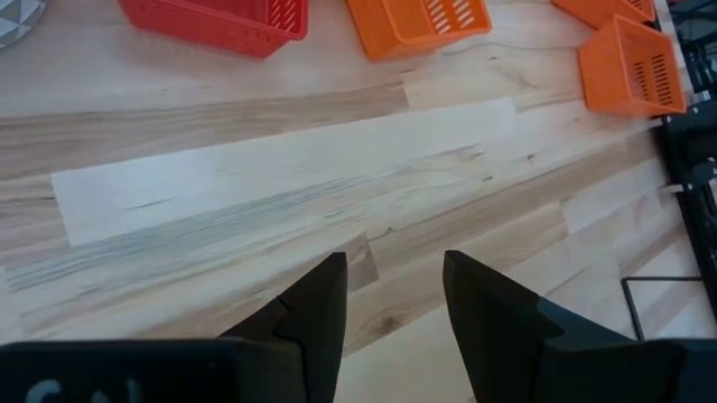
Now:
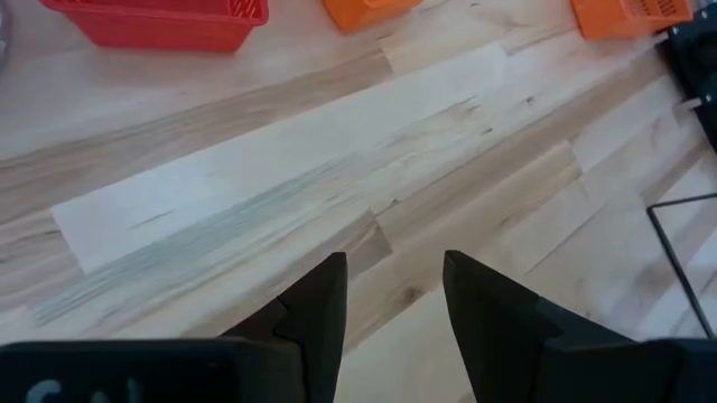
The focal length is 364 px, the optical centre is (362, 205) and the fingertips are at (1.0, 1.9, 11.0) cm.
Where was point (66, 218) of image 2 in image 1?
[65, 188]
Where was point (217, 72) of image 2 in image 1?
[244, 74]
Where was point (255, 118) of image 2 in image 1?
[272, 124]
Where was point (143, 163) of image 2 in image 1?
[153, 148]
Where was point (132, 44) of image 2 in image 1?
[167, 31]
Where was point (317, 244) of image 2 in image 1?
[308, 258]
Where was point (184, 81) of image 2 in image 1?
[210, 76]
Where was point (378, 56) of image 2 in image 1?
[397, 88]
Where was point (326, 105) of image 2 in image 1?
[342, 125]
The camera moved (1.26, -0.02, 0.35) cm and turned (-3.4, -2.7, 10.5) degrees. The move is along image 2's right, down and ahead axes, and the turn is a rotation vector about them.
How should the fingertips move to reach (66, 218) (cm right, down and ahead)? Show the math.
In image 1: (65, 188)
Lens distortion: small
Corrected for the turn = (65, 188) rotated by (3.4, 2.7, -10.5) degrees = (92, 218)
Parallax in x = 92 - 66 = 26 px
Pixels from centre = 92 - 362 = -270 px
Depth = (focal length * move right - pixels from centre * move ahead) / parallax = (364 * 1.26 - (-270) * 0.35) / 26 = (458.64 - (-94.5)) / 26 = 553.14 / 26 = 21.3 cm
Right of the camera: about -17.5 cm
Down from the camera: about 0.8 cm
Offset = (right, down, depth) - fingertips = (-17.5, 0.8, 21.3) - (1.0, 1.9, 11.0) = (-18.5, -1.1, 10.3) cm
Between the fingers? no
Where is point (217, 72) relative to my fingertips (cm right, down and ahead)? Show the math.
In image 1: (244, 74)
Lens distortion: small
Corrected for the turn = (244, 74) rotated by (3.4, 2.7, -10.5) degrees = (236, 74)
Parallax in x = 236 - 217 = 19 px
Pixels from centre = 236 - 362 = -126 px
Depth = (focal length * move right - pixels from centre * move ahead) / parallax = (364 * 1.26 - (-126) * 0.35) / 19 = (458.64 - (-44.1)) / 19 = 502.74 / 19 = 26.5 cm
Right of the camera = (x - centre x) * depth / focal length = (217 - 362) * 26.5 / 364 = -10.6 cm
Down from the camera = (y - centre y) * depth / focal length = (72 - 205) * 26.5 / 364 = -9.7 cm
Offset = (right, down, depth) - fingertips = (-10.6, -9.7, 26.5) - (1.0, 1.9, 11.0) = (-11.6, -11.6, 15.5) cm
Between the fingers? no
